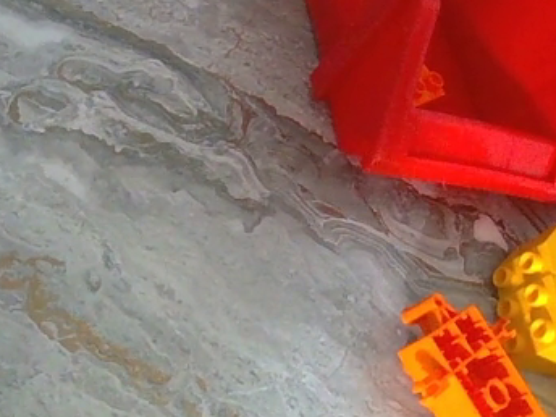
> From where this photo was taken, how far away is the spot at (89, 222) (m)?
0.211 meters, roughly.
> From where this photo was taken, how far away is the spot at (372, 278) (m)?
0.258 meters, roughly.
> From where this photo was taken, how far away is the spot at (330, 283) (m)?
0.247 meters, roughly.
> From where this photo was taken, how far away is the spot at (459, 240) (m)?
0.297 meters, roughly.
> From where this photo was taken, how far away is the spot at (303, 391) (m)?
0.217 meters, roughly.
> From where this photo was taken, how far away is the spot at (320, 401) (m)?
0.218 meters, roughly.
